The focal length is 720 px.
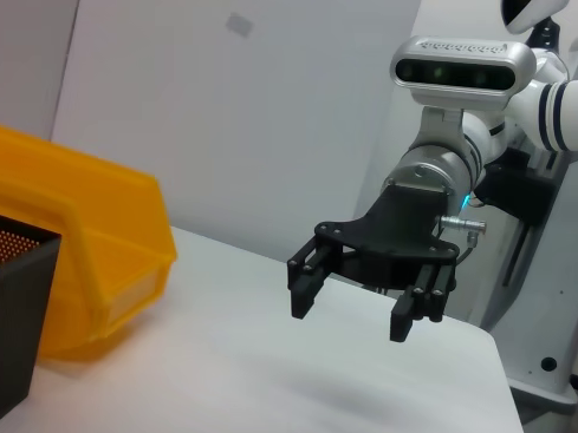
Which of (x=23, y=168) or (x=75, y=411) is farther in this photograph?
(x=23, y=168)

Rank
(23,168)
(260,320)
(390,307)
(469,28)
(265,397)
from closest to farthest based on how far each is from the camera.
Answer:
(265,397)
(23,168)
(260,320)
(390,307)
(469,28)

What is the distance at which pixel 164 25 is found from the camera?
0.88m

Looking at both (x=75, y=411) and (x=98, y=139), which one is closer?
(x=75, y=411)

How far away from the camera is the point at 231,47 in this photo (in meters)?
0.88

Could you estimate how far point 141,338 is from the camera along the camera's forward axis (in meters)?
0.58

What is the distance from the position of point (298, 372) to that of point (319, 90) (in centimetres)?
40.0

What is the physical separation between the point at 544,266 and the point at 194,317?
1628 millimetres

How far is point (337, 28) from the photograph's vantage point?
862mm

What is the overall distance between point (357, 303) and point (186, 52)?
0.37 metres

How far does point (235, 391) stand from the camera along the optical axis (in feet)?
1.77

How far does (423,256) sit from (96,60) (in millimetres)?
600

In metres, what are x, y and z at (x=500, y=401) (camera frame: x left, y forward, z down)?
(-0.193, 0.660, 0.170)

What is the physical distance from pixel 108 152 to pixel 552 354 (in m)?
1.62

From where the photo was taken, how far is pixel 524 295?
81.93 inches

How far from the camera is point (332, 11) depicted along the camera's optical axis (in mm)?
859

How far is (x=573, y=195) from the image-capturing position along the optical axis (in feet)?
6.59

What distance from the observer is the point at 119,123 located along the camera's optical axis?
0.91 m

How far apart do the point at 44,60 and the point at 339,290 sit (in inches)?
17.17

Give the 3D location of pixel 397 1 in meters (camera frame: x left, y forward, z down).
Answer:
(-0.128, 0.850, -0.253)

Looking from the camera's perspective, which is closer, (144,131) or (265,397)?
(265,397)

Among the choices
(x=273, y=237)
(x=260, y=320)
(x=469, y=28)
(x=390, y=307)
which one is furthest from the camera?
(x=469, y=28)

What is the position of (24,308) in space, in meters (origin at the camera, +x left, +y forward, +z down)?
(0.148, 0.409, 0.052)
